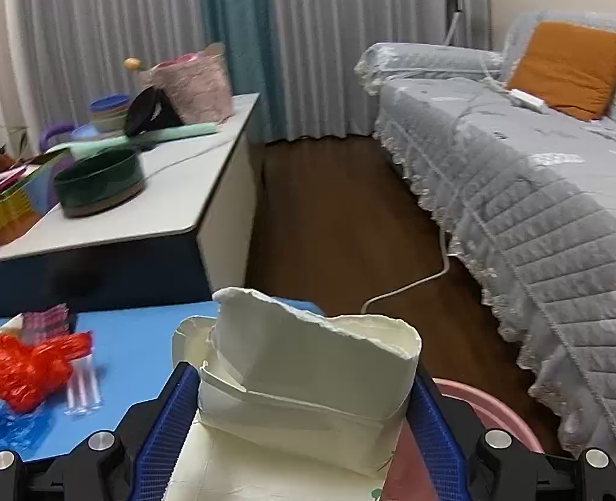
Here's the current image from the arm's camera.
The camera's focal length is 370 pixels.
Question: Which is closer to where the photo was taken from, point 260,373 or point 281,108?
Answer: Point 260,373.

Question: Give the depth of point 495,329 relative to the camera. Give it in cm.
Answer: Roughly 76.8 centimeters.

Question: Next, the distance between point 189,46 and point 521,147. Give it in cm.
Answer: Roughly 192.2 centimeters.

Question: How far is it from point 369,321 over to point 281,108? Give it in cm.
Answer: Roughly 214.4 centimeters.

Question: Give me the range from the camera to point 369,321. Give it in cm.
Answer: Roughly 11.1 centimeters.

Question: So how far away from us is point 189,46 in this picture? Give it in cm.
Answer: Roughly 182.8 centimeters.

Question: the depth at point 401,132? Give it in cm.
Answer: Roughly 127.6 centimeters.

